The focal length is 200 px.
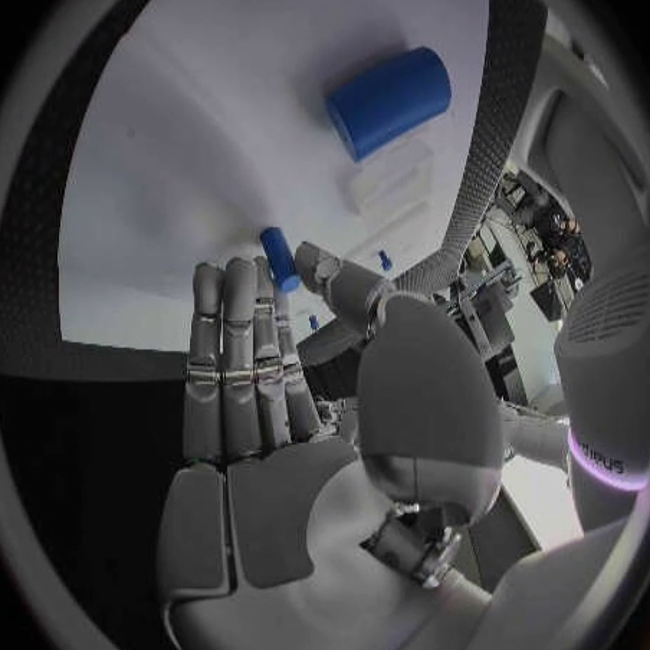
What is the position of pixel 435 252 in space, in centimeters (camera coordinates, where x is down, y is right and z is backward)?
(-11.3, 21.3, -32.8)

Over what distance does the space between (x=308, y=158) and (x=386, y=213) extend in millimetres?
99

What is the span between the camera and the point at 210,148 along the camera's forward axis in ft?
0.238

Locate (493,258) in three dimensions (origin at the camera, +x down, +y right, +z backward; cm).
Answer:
(-40.6, 127.0, -108.6)

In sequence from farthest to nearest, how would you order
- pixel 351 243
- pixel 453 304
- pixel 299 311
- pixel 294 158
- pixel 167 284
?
pixel 453 304
pixel 299 311
pixel 351 243
pixel 167 284
pixel 294 158

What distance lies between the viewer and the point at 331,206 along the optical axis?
0.144 m

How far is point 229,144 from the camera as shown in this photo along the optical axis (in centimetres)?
7.6

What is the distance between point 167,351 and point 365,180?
27.4 centimetres

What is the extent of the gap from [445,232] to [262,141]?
0.297m

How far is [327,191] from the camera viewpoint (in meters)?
0.131

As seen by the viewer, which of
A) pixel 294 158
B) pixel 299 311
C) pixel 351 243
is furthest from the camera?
pixel 299 311

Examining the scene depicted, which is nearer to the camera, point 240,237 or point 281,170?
point 281,170

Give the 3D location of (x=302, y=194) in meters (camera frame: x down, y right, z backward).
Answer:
(-0.074, -0.016, -0.124)

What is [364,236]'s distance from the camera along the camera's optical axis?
191 millimetres

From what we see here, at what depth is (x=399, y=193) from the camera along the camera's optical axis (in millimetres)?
154

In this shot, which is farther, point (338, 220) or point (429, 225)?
point (429, 225)

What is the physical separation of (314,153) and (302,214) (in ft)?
0.143

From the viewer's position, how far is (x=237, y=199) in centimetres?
10.5

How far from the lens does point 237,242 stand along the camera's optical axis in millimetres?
133

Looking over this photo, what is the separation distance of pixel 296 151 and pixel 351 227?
8.8 cm

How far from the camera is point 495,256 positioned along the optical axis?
3.493 feet

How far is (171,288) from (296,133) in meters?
0.136

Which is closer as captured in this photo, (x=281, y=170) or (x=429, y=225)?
(x=281, y=170)
